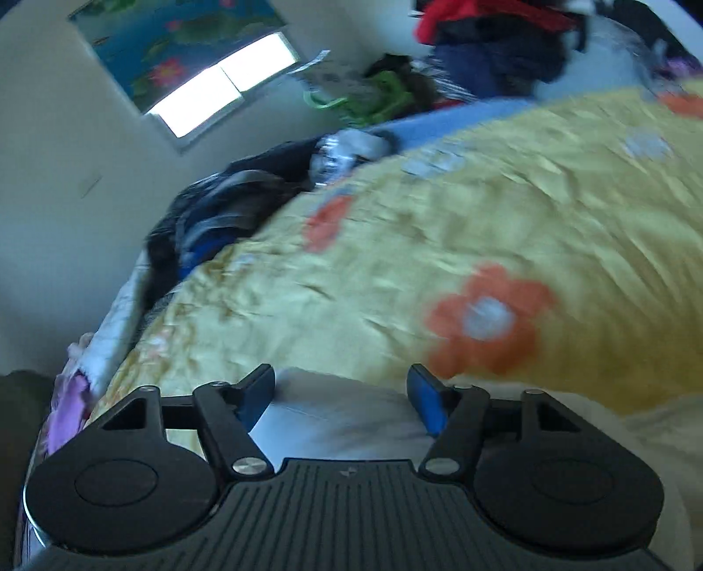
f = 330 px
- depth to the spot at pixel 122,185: 1.567 metres
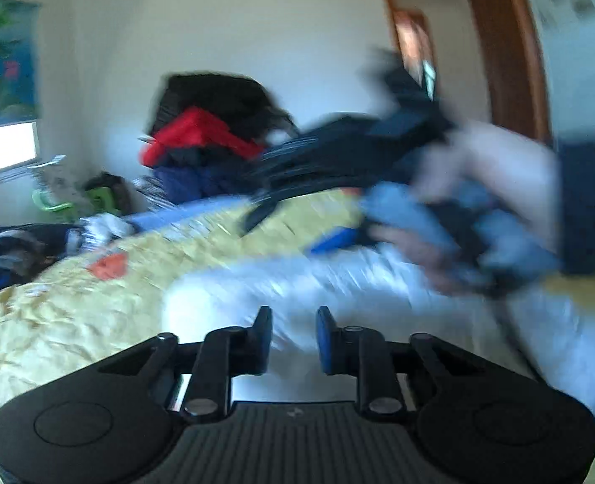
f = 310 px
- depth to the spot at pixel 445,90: 3.157 metres
